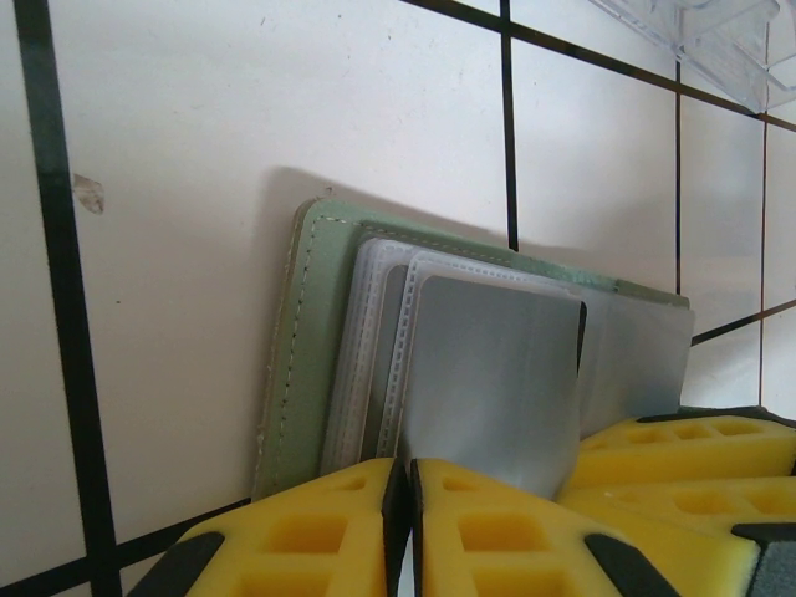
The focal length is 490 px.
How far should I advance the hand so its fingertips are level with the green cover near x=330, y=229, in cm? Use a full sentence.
Along where the gripper points, the separation between its tips and the green cover near x=330, y=229 is 1.6 centimeters.
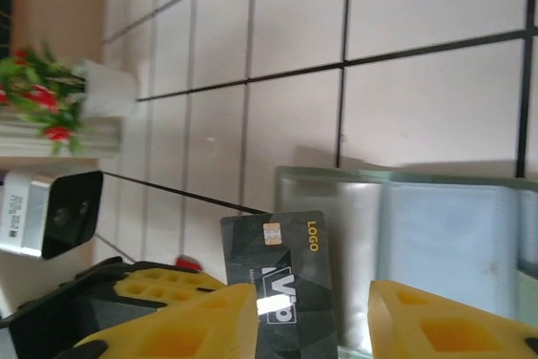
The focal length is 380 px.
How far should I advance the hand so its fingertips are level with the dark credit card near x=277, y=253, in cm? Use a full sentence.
Along where the gripper points, the separation between its tips and the dark credit card near x=277, y=253 is 8.4 centimeters.
